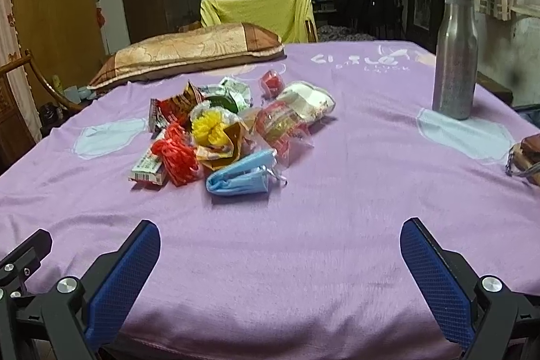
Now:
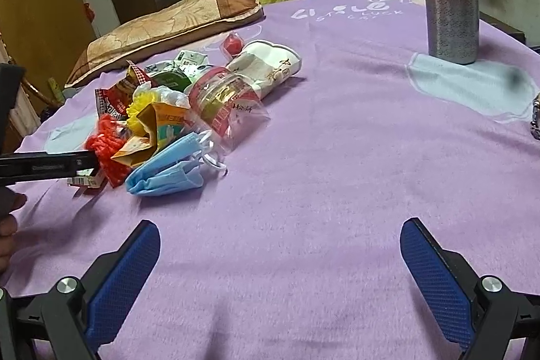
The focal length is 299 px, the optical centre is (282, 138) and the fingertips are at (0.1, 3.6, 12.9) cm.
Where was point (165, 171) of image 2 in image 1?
[244, 176]
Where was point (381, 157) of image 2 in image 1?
[400, 182]
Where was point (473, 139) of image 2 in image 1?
[464, 174]
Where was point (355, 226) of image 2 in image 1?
[388, 222]
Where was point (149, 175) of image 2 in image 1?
[228, 177]
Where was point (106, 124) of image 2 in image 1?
[176, 131]
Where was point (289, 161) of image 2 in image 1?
[334, 179]
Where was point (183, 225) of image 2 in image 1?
[259, 218]
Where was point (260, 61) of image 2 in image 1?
[303, 99]
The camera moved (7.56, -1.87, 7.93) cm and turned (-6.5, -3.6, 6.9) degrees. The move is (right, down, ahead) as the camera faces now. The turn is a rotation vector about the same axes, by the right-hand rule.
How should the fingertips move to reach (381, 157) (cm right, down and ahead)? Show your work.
In image 1: (400, 182)
Lens distortion: too large to triangulate
Depth by eye ≈ 21.9 cm
Right of the camera ≈ 7.6 cm
Down from the camera ≈ 1.5 cm
Offset = (right, down, depth) - fingertips = (7.6, 1.5, 21.9) - (0.1, 3.6, 12.9) = (7.5, -2.1, 9.0) cm
Between the fingers? no
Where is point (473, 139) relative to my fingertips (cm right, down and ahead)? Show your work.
In image 1: (464, 174)
Lens distortion: too large to triangulate
Depth by eye ≈ 20.5 cm
Right of the camera ≈ 15.5 cm
Down from the camera ≈ 0.1 cm
Offset = (right, down, depth) - fingertips = (15.5, 0.1, 20.5) - (0.1, 3.6, 12.9) = (15.4, -3.5, 7.6) cm
Between the fingers? no
